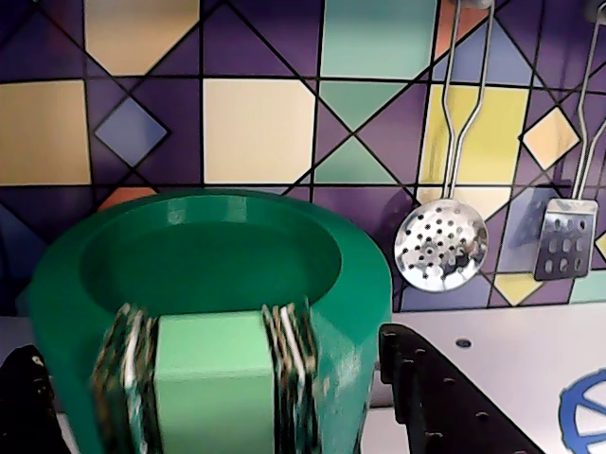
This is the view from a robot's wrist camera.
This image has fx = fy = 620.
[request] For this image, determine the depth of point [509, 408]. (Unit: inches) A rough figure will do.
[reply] roughly 12 inches
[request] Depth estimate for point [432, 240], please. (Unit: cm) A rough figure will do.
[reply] roughly 35 centimeters
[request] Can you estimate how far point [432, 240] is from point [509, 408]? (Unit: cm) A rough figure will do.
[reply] roughly 10 centimeters
